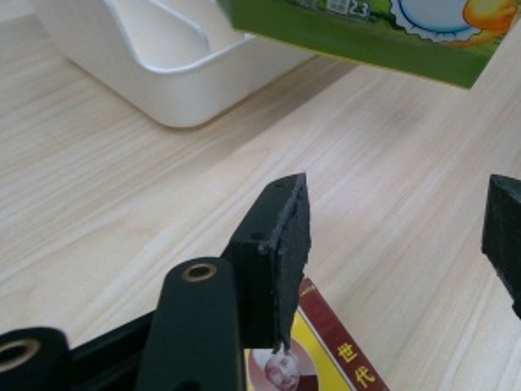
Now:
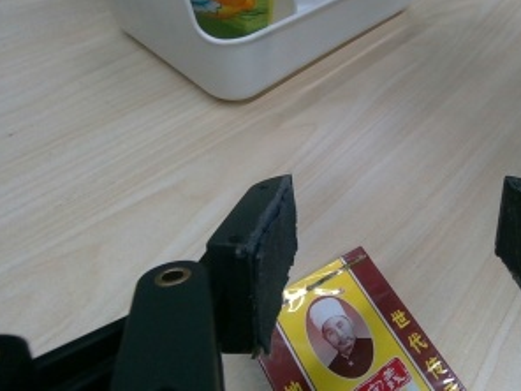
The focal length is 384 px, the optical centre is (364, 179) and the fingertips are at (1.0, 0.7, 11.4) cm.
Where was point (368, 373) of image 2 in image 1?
out of view
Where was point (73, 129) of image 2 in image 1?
[8, 164]
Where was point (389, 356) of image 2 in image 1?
out of view
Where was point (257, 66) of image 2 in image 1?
[206, 92]
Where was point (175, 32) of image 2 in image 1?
[117, 59]
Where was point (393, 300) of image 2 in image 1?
[340, 332]
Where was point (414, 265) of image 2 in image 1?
[367, 291]
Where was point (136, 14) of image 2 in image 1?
[79, 41]
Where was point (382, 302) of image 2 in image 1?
[329, 335]
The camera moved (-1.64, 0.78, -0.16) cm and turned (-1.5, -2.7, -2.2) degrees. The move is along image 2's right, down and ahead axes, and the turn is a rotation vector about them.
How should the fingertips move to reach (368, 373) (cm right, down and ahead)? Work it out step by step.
Same point in image 1: out of view, so can't triangulate
Depth ≈ 14.0 cm
Right of the camera = (x − centre x) × depth / focal length = (368 − 364) × 14.0 / 384 = 0.1 cm
Down from the camera = (y − centre y) × depth / focal length = (373 − 179) × 14.0 / 384 = 7.1 cm
Offset = (right, down, depth) − fingertips = (0.1, 7.1, 14.0) − (1.0, 0.7, 11.4) = (-0.9, 6.4, 2.6) cm
Between the fingers? no
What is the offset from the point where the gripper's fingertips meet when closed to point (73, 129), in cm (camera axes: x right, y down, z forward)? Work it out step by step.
Same point in image 1: (8, 164)
Lens distortion: small
With the camera's turn undone = (8, 164) rotated by (1.5, 2.7, 2.2) degrees = (41, 142)
Shift in x = 41 − 73 = -32 px
Pixels from centre = 41 − 364 = -323 px
Depth = (focal length × move right − pixels from centre × move ahead) / shift = (384 × (-1.64) − (-323) × (-0.16)) / (-32) = (-629.76 − 51.68) / (-32) = -681.44 / (-32) = 21.3 cm
Right of the camera ≈ -16.4 cm
Down from the camera ≈ -2.8 cm
Offset = (right, down, depth) − fingertips = (-16.4, -2.8, 21.3) − (1.0, 0.7, 11.4) = (-17.4, -3.5, 9.9) cm
Between the fingers? no
